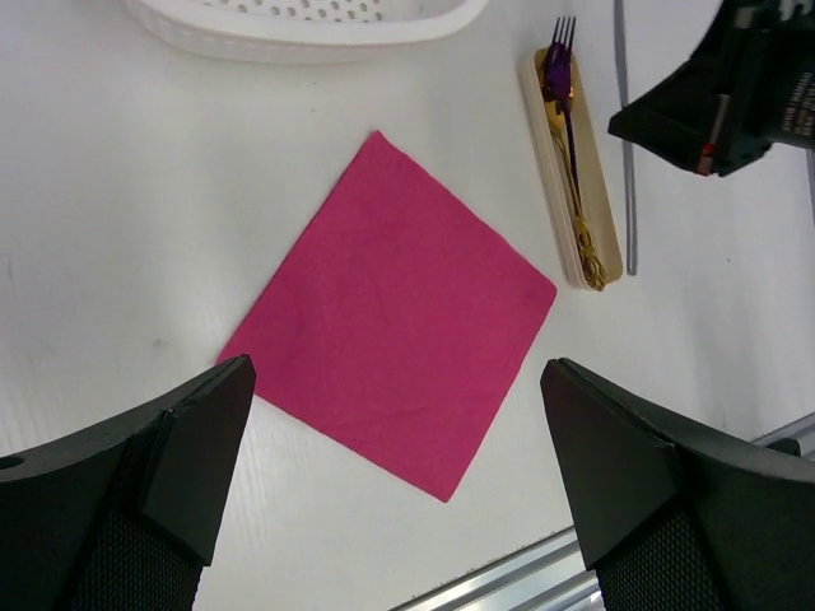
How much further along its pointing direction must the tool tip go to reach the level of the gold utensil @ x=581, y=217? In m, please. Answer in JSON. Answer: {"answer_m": 0.248}
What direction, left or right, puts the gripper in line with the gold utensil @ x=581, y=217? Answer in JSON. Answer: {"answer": "right"}
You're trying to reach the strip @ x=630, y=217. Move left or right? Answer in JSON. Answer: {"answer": "right"}
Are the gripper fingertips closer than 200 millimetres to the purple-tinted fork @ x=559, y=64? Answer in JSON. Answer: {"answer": false}
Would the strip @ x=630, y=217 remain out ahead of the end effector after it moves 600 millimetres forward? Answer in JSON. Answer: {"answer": false}
